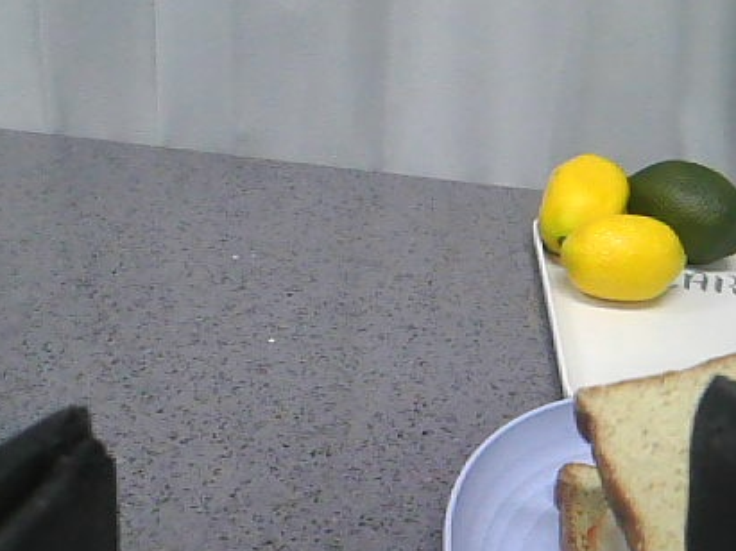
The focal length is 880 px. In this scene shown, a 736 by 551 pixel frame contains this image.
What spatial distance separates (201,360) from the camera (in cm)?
47.3

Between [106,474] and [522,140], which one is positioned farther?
[522,140]

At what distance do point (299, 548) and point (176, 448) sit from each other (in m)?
0.084

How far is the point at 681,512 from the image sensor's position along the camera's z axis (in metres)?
0.282

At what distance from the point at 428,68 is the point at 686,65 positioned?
0.667 ft

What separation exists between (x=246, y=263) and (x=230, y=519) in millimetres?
230

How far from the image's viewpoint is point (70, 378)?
0.450m

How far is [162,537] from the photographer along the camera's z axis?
359 millimetres

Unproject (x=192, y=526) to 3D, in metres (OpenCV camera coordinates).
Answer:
(-0.072, 0.103, 0.365)

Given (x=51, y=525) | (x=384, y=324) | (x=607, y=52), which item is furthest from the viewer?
(x=607, y=52)

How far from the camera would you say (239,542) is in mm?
359

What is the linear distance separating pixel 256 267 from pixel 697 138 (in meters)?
0.385

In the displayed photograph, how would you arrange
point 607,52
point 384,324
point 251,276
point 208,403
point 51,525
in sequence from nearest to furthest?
point 51,525
point 208,403
point 384,324
point 251,276
point 607,52

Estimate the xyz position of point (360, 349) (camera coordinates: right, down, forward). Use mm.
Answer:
(-4, 42, 493)

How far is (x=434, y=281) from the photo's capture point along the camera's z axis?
22.49 inches

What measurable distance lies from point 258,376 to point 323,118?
0.312 meters

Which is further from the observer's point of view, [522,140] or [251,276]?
[522,140]

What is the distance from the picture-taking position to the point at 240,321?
1.674 feet

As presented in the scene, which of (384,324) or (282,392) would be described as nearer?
(282,392)

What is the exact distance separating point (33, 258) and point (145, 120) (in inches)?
8.13

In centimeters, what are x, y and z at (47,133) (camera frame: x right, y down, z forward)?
(-26.1, -11.6, 74.3)

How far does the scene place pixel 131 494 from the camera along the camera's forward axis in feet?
1.246

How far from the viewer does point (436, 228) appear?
0.644 metres
